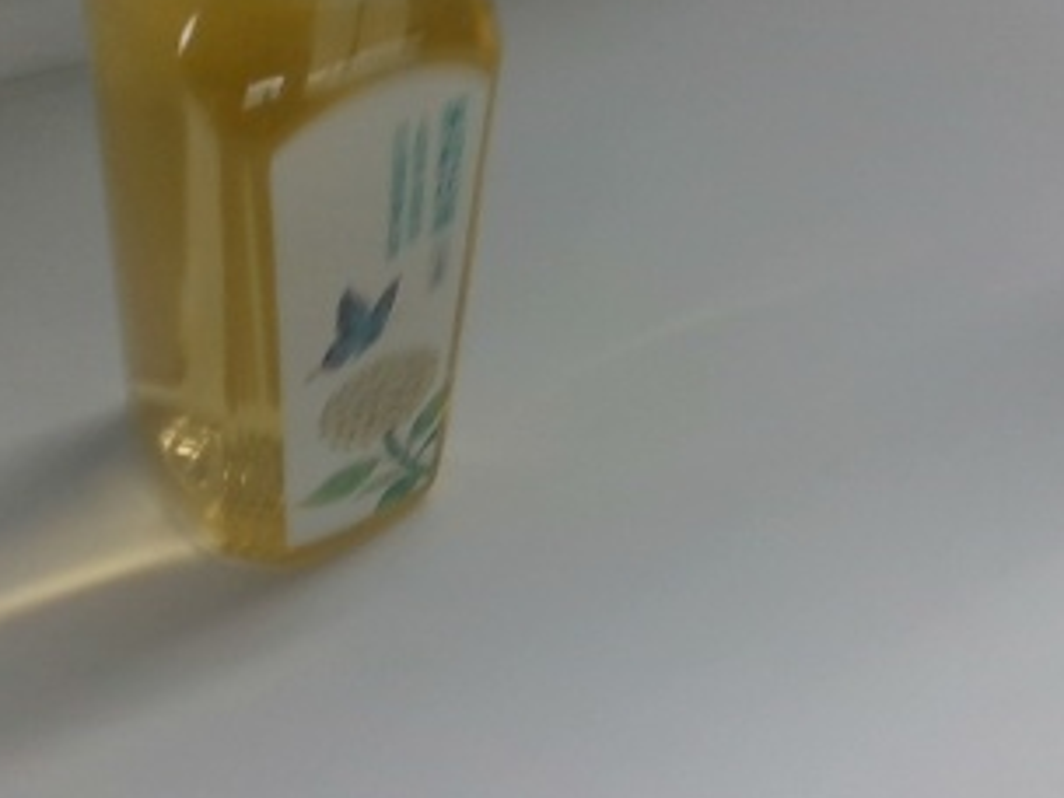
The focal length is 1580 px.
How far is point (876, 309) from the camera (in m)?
0.40
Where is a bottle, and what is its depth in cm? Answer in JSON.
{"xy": [295, 47], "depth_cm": 24.4}
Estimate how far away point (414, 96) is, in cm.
25.6
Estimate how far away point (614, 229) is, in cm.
41.1
